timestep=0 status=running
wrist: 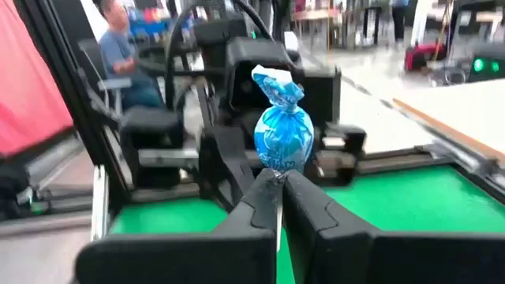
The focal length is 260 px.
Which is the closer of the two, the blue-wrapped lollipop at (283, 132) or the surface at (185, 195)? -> blue-wrapped lollipop at (283, 132)
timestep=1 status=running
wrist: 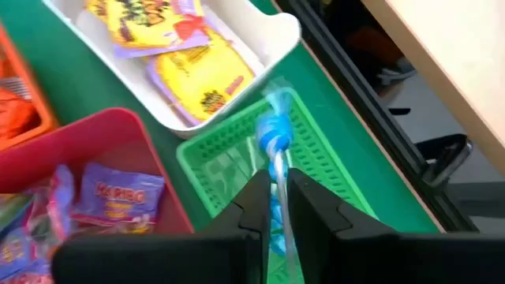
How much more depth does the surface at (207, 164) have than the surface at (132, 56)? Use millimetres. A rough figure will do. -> 35
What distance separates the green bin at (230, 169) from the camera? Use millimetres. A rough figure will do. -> 253
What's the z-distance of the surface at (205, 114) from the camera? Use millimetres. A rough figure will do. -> 236
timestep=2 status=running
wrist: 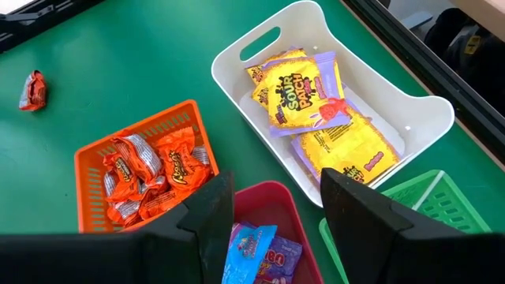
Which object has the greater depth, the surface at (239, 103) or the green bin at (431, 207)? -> surface at (239, 103)
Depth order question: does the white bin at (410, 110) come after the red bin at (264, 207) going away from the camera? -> No
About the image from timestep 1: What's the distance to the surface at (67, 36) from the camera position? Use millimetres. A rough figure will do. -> 255
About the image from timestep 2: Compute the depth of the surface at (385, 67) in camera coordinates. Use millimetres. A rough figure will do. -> 317
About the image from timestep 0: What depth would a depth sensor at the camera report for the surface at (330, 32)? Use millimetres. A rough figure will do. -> 4628
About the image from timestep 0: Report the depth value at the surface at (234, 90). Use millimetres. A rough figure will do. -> 191
